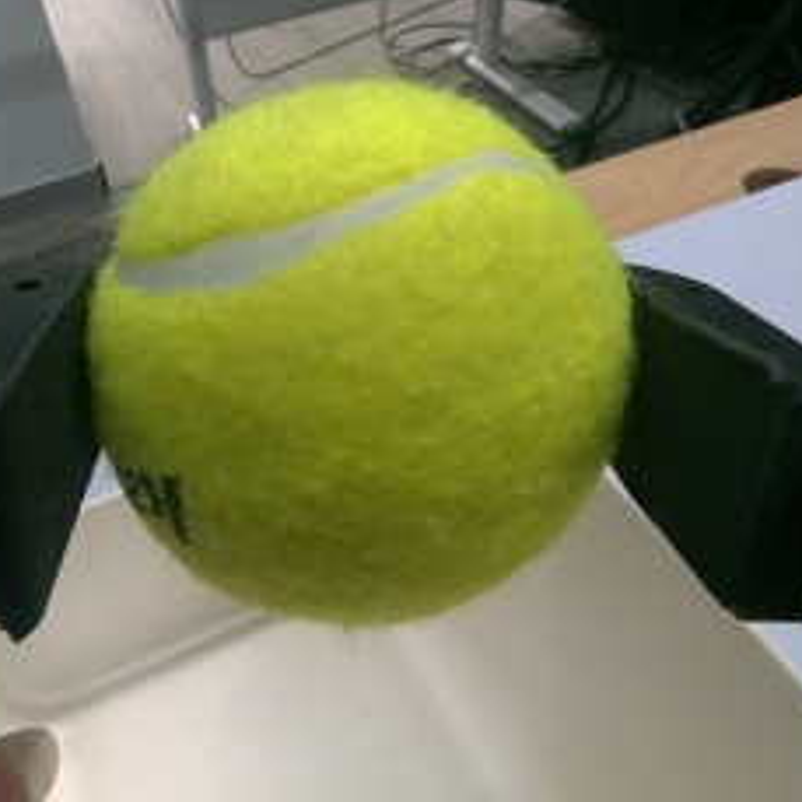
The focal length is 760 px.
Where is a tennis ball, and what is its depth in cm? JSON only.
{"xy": [358, 306], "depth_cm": 8.0}
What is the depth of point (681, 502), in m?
0.092
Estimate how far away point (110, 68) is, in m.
2.326
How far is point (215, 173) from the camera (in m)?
0.088
